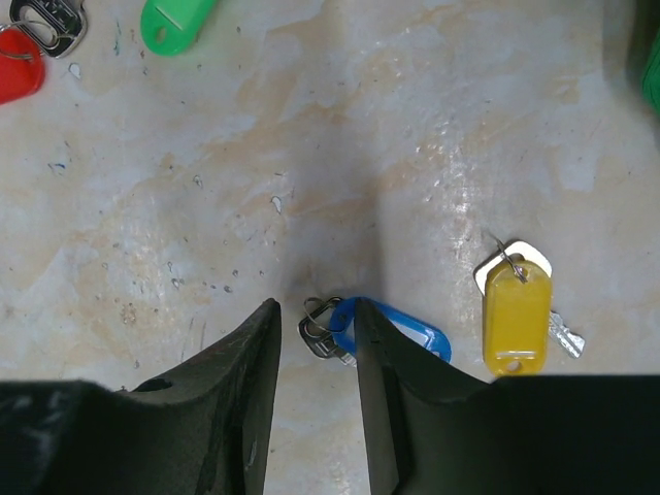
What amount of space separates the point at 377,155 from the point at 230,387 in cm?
9.5

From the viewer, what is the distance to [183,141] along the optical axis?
0.144m

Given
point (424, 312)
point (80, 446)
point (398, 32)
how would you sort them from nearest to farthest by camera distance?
point (80, 446), point (398, 32), point (424, 312)

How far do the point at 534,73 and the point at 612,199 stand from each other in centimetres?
5.1

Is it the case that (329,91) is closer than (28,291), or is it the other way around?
(329,91)

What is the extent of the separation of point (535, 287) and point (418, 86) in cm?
8.1

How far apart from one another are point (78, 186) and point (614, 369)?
0.710 ft

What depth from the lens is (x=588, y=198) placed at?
13.9 cm

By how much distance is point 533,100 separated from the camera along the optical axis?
0.132 m

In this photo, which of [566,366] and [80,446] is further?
[566,366]

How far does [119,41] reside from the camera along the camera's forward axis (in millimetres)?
137

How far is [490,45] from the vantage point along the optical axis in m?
0.129

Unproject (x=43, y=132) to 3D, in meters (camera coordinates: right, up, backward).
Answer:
(-0.106, 0.044, -0.147)

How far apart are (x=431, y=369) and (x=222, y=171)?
4.07 inches

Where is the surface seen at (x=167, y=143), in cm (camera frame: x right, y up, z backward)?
(-5.9, 3.9, -14.5)

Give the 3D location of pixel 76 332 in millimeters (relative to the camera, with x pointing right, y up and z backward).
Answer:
(-106, -34, -168)

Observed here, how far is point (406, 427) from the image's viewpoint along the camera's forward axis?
2.68 inches

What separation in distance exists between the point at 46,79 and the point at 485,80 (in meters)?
0.152

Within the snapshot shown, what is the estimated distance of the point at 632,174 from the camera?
0.445ft

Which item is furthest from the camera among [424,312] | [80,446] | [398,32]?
[424,312]

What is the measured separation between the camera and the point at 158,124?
0.144 meters

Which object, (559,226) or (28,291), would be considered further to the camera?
(28,291)

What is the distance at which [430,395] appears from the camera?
0.206 feet
